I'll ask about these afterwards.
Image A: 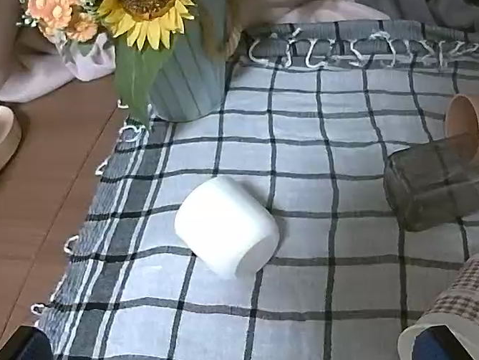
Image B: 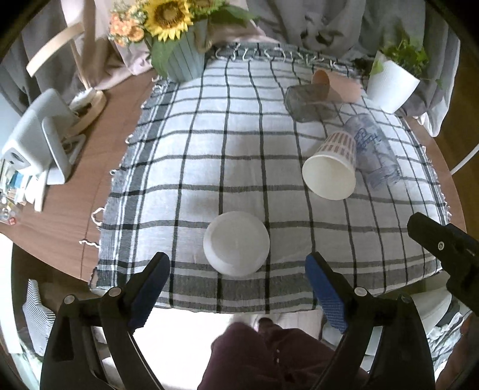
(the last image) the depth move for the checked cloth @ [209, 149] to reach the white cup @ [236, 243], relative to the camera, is closer
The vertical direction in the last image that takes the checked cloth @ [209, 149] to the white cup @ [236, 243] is down.
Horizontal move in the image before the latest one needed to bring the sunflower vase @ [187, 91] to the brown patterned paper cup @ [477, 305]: right.
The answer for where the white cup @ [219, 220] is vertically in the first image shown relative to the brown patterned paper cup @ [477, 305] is up.
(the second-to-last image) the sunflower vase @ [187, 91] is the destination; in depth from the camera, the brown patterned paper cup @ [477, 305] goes farther
